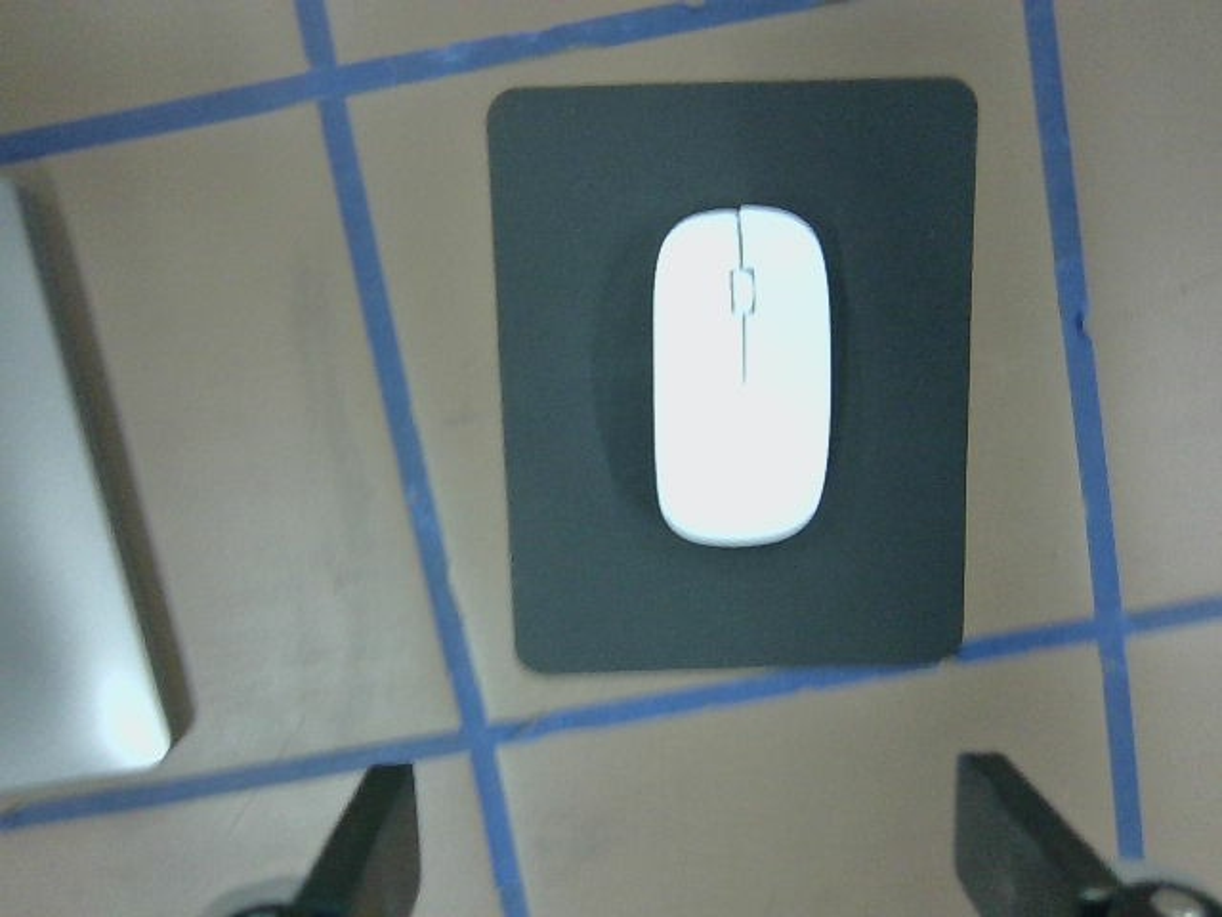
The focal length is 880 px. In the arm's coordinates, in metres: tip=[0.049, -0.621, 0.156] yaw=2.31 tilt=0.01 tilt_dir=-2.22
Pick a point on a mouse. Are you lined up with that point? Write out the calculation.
Mouse: at (739, 276)
Going straight down, the gripper lands at: (651, 584)
Offset right in the image ≈ 0.029 m
Offset up in the image ≈ 0.106 m
Image right, in the arm's axes = (cos(yaw), sin(yaw)) = (cos(2.31), sin(2.31)) = (-0.674, 0.739)
Image up, in the arm's axes = (-sin(yaw), cos(yaw)) = (-0.739, -0.674)
Move = offset right * image right + offset up * image up = 0.029 * (-0.674, 0.739) + 0.106 * (-0.739, -0.674) = (-0.098, -0.050) m
Goal = tip + move = (0.049, -0.621) + (-0.098, -0.050) = (-0.049, -0.671) m
Length of the move = sqrt((-0.098)^2 + (-0.050)^2) = 0.110 m
Lined up (within 0.02 m)? 0.110 >= 0.02, so no
